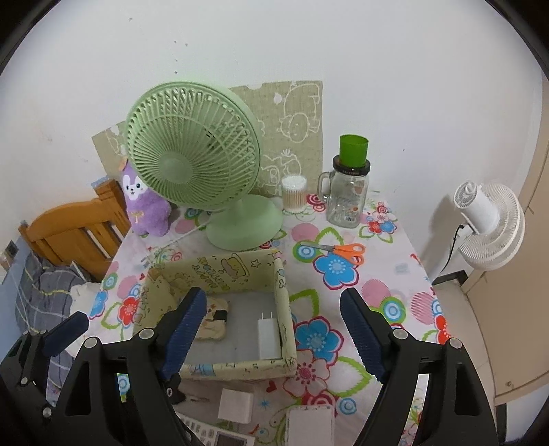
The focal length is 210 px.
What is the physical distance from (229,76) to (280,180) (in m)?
0.285

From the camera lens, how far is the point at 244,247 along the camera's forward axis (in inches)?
16.75

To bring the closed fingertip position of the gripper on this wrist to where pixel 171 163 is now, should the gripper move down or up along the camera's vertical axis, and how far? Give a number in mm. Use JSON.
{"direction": "up", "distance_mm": 131}

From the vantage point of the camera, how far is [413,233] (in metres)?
0.680

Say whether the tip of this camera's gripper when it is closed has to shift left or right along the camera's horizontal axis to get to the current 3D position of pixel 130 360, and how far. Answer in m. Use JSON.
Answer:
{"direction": "left", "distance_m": 0.055}

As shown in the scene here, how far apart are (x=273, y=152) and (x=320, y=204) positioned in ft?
0.551

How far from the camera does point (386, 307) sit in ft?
0.986

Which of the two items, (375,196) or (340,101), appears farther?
(375,196)

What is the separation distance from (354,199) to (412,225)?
44.6 centimetres

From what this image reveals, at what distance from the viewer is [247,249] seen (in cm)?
42.3

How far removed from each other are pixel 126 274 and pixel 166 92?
405mm

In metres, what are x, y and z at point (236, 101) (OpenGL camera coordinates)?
(-0.042, 0.155, -0.209)

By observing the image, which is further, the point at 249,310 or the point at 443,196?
the point at 443,196

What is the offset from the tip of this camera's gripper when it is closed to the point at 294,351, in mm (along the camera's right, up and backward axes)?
(20, -80, -59)

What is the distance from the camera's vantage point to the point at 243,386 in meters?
0.240

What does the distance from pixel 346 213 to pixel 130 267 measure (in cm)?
50.3

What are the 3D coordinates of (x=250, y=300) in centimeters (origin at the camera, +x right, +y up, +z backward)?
(-3.6, -10.6, -33.0)

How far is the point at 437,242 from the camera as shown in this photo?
2.373 ft

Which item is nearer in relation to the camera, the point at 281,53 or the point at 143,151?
the point at 143,151

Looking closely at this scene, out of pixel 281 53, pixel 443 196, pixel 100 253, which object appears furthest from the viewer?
pixel 100 253

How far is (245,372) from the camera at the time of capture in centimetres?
17.9

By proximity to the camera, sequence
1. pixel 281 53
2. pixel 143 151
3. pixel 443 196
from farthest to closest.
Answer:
1. pixel 443 196
2. pixel 281 53
3. pixel 143 151

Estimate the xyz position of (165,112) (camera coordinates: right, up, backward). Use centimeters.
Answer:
(-12.9, 14.8, -20.0)

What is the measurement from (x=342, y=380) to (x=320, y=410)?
61 mm

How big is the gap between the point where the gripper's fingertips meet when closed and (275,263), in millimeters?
143

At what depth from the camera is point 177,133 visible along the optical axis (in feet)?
0.707

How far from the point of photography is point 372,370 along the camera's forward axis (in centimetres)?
6.7
